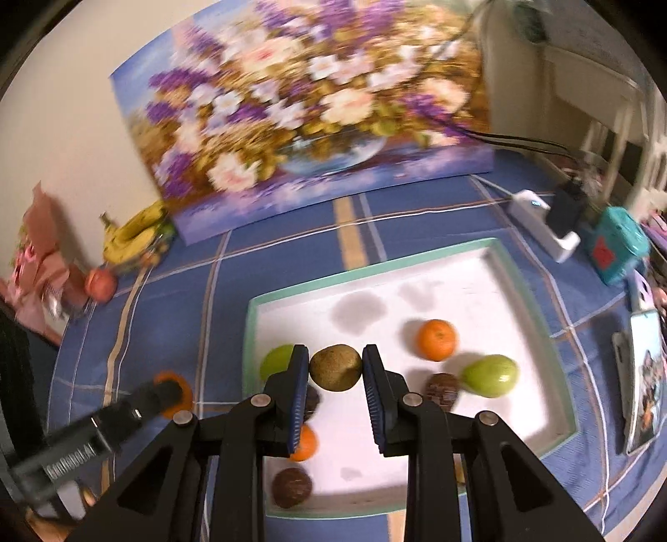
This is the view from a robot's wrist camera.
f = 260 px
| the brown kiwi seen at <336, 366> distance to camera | 4.4 inches |
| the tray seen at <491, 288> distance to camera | 9.6 inches |
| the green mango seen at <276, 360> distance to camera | 8.8 inches |
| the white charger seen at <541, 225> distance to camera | 9.8 inches |
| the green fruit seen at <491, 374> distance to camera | 6.6 inches |
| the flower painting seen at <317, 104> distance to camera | 11.6 inches |
